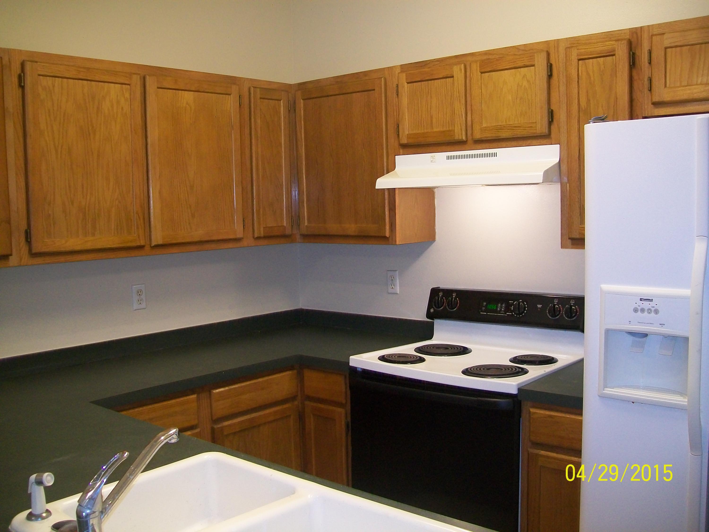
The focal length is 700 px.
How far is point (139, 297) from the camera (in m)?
3.167
